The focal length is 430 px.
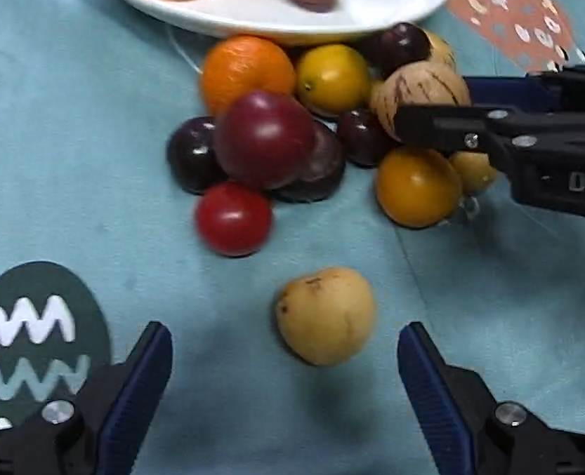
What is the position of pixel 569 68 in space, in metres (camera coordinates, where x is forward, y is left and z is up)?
(0.159, -0.129, 0.076)

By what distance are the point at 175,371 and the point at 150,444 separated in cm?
3.2

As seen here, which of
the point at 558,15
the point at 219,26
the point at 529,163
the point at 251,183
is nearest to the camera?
the point at 529,163

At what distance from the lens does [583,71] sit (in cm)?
15.4

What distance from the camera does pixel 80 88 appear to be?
0.656ft

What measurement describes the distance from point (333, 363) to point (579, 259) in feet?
0.55

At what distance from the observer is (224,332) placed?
6.75 inches

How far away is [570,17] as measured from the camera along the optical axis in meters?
0.31

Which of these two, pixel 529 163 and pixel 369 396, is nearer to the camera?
pixel 529 163

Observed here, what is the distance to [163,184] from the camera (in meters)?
0.19

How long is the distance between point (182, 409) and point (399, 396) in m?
0.09

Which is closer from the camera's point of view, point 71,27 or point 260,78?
point 260,78

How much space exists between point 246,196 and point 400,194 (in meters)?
0.07

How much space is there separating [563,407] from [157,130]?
0.25m

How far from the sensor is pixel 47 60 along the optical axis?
0.20 meters

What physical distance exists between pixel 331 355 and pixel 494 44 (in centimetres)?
25.4

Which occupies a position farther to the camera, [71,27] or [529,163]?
[71,27]

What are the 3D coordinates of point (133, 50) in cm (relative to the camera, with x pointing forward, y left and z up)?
(21.3, 8.8, 10.4)

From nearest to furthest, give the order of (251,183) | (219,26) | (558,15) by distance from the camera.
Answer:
(251,183)
(219,26)
(558,15)

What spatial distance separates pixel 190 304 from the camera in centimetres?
17.3

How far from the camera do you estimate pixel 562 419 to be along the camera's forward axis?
0.585 feet

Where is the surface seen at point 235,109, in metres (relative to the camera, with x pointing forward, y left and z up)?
(0.156, 0.021, 0.048)

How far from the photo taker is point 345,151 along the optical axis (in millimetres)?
202
